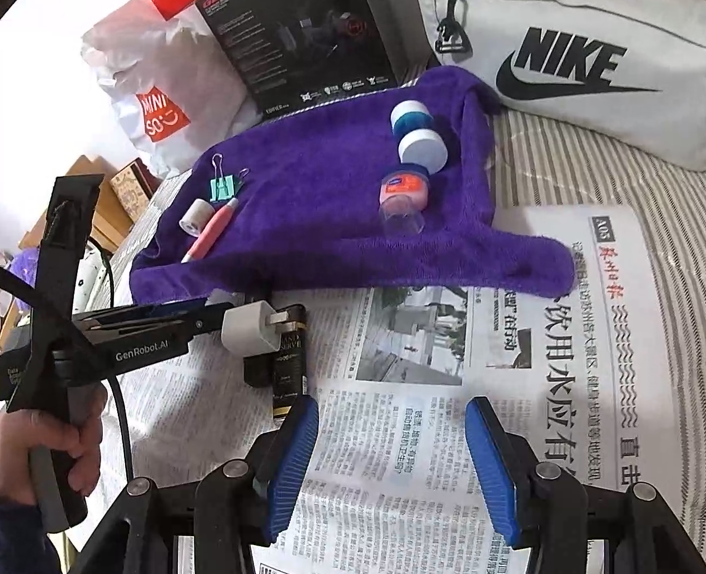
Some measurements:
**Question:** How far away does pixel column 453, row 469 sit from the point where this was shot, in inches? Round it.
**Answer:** The distance from the camera to pixel column 453, row 469 is 5 inches.

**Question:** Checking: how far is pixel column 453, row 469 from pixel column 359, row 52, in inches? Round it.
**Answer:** distance from pixel column 453, row 469 to pixel column 359, row 52 is roughly 17 inches

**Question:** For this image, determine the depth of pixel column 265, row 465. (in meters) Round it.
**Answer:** Pixel column 265, row 465 sits 0.08 meters from the camera.

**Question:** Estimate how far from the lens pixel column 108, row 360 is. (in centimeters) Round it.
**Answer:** From the lens, pixel column 108, row 360 is about 14 centimeters away.

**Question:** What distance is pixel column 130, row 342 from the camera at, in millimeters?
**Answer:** From the lens, pixel column 130, row 342 is about 149 millimeters away.

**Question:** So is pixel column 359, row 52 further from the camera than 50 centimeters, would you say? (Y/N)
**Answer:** N.

